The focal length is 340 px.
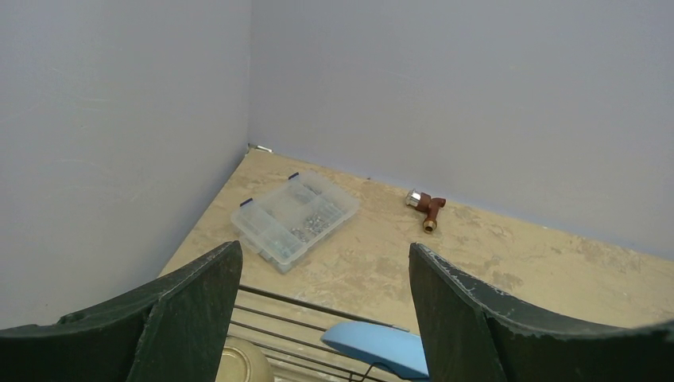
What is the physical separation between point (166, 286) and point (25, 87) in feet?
1.00

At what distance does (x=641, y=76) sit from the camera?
1.884 ft

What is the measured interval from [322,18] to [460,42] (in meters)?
0.25

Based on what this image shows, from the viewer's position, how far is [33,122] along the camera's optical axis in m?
0.30

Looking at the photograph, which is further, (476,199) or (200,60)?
(476,199)

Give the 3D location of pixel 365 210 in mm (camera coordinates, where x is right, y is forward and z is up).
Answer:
(49, 704, -37)

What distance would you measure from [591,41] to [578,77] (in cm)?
5.9

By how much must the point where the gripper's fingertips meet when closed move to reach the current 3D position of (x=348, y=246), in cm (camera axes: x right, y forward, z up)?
(2.1, 47.6, -7.3)

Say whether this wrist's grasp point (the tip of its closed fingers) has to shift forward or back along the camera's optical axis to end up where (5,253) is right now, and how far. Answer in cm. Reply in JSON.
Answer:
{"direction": "forward", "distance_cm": 15.3}

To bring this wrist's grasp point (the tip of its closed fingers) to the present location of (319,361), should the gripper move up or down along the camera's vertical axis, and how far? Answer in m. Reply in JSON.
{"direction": "down", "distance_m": 0.204}

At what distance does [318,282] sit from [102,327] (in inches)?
19.96

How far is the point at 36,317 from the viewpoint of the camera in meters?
0.35

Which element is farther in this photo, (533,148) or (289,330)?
(533,148)

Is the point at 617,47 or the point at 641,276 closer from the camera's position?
the point at 617,47

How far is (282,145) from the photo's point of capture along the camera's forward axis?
0.79 m

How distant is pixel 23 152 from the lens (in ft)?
0.96

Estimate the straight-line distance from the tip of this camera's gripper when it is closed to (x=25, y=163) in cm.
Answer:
31.2

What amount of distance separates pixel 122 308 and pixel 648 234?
3.245ft

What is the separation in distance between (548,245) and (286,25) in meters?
0.69

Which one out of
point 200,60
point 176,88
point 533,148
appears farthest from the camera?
point 533,148

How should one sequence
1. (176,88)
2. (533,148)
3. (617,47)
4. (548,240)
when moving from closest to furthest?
(176,88) → (617,47) → (533,148) → (548,240)

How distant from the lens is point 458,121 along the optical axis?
68.1 cm

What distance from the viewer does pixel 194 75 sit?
1.687 feet

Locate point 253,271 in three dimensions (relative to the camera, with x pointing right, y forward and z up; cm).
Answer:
(-14.1, 54.8, -12.6)

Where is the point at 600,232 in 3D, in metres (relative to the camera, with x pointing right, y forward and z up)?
(0.585, 0.766, -0.090)

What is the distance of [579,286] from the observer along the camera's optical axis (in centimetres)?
65.6

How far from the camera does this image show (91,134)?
1.173 feet
